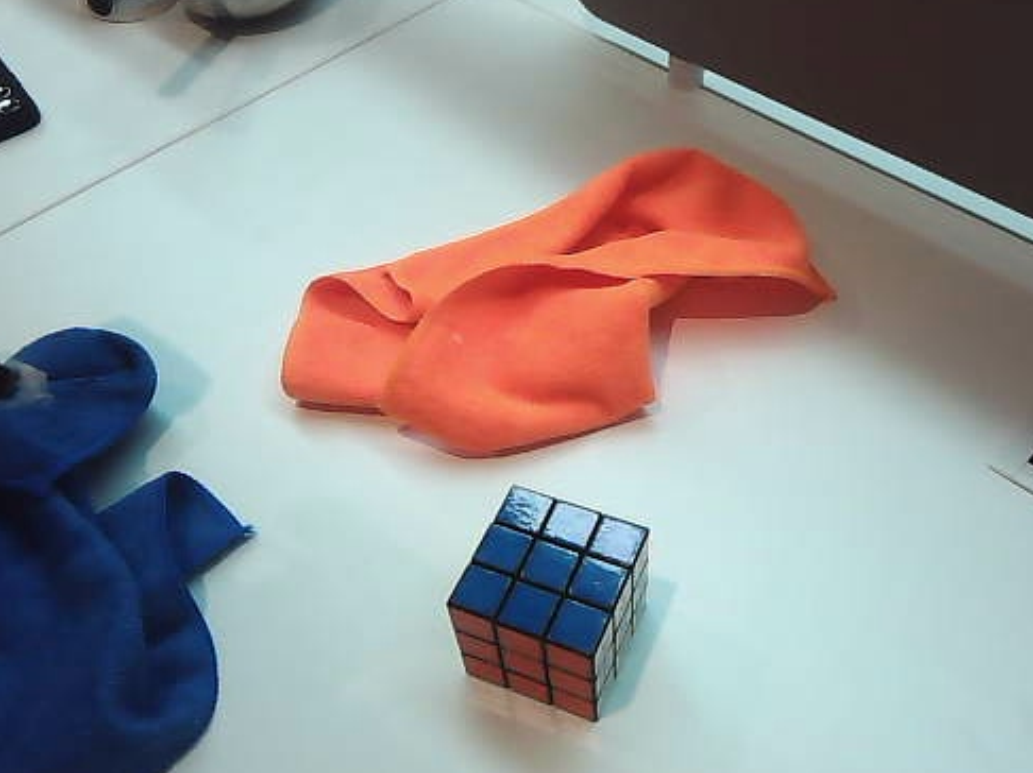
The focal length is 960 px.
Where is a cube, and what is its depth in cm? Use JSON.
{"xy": [547, 602], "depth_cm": 34.4}
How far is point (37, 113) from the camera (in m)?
0.634
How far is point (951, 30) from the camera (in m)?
0.480
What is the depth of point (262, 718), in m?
0.382
